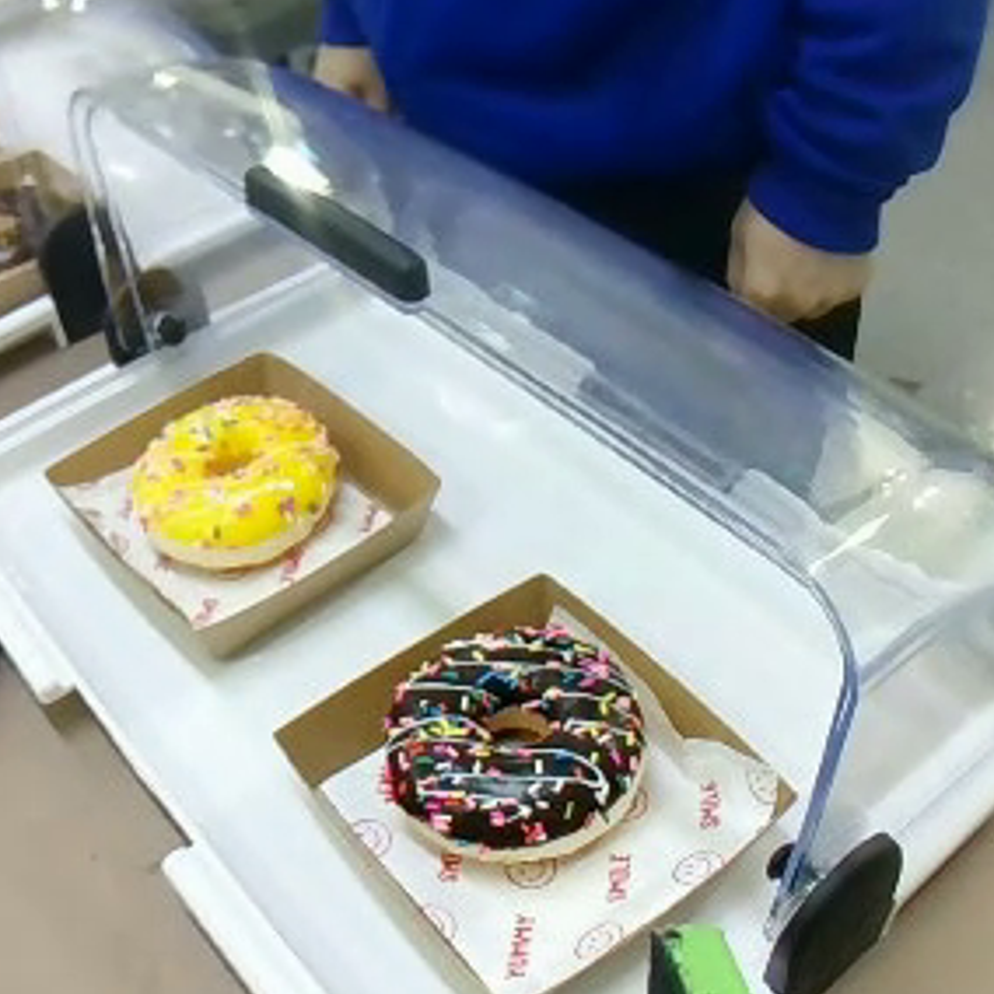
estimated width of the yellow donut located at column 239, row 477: 9 centimeters.
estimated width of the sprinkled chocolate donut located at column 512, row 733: 9 centimeters.
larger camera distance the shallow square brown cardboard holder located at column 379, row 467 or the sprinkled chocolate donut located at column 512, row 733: The shallow square brown cardboard holder.
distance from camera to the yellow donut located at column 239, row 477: 55 centimeters.
